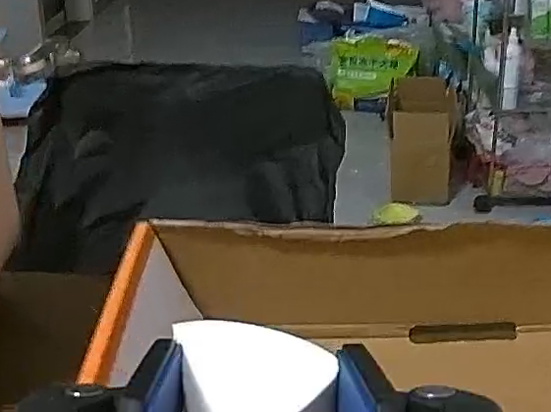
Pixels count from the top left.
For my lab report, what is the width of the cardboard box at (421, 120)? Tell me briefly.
0.6 ft
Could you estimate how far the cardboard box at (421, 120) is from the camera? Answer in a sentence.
I'd estimate 6.3 ft.
